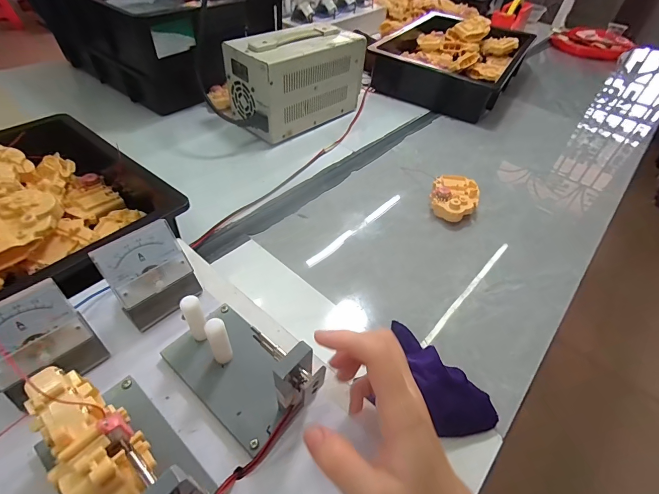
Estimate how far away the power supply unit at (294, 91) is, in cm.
68.7
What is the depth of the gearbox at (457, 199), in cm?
56.0
